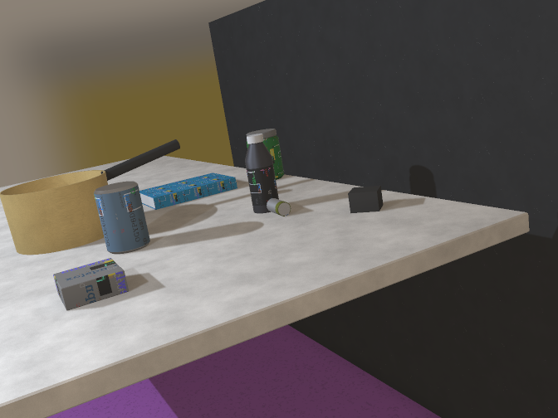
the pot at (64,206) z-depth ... 40.9 inches
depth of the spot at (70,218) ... 41.2 inches
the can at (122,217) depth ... 37.4 inches
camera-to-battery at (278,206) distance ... 40.7 inches
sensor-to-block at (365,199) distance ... 38.4 inches
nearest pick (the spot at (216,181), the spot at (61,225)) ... the spot at (61,225)
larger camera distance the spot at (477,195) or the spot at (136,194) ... the spot at (477,195)
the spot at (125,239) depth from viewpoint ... 37.7 inches
